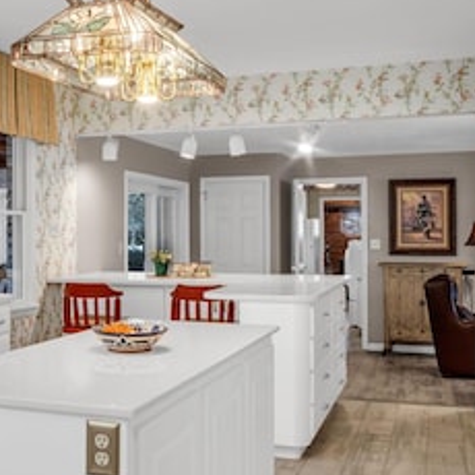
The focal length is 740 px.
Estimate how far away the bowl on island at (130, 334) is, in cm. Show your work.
Endpoints: (93, 332), (167, 332)
Real size ≈ 24.1 cm
Apparent size = 167 - 93 = 74 px
Depth = focal length * real size / apparent size = 740 * 24.1 / 74 = 241.0 cm
